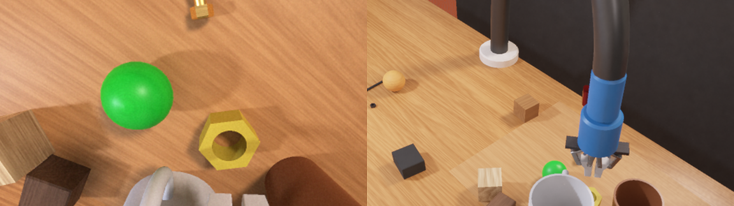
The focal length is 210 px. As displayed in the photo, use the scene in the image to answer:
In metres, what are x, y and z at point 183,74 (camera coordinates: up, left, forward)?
(0.020, -0.001, 0.150)

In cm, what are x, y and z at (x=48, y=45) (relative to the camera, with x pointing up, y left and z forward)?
(3.8, 8.8, 15.5)

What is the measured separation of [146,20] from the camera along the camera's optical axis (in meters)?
0.142

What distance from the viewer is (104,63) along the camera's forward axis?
0.508 feet

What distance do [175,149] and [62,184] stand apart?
0.272 ft

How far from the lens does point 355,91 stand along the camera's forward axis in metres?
0.138

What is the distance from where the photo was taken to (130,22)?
0.471 ft

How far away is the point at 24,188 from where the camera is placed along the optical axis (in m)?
0.163

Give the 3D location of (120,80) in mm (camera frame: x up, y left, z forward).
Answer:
(12, 32, 117)

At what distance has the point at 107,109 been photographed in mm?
123

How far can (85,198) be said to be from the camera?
198 mm

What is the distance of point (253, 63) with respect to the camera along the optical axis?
0.464 feet

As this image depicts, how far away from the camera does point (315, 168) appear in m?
0.143
